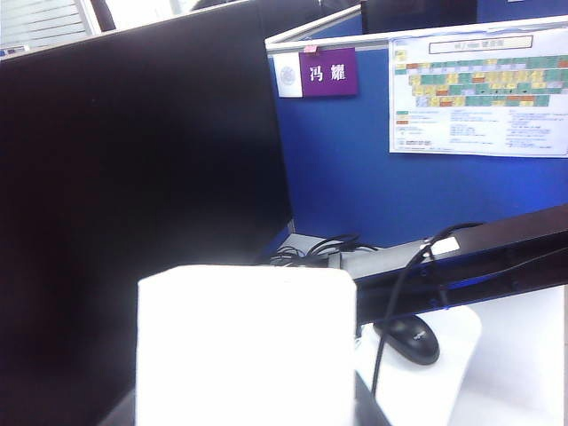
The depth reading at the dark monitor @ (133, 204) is 17 inches.
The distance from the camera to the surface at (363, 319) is 13 inches.
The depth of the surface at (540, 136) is 26 inches.
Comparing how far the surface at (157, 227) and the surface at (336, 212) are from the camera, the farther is the surface at (336, 212).
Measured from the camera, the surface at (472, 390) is 23 inches away.
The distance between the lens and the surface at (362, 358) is 24 inches.
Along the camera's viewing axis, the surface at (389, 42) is 28 inches out.
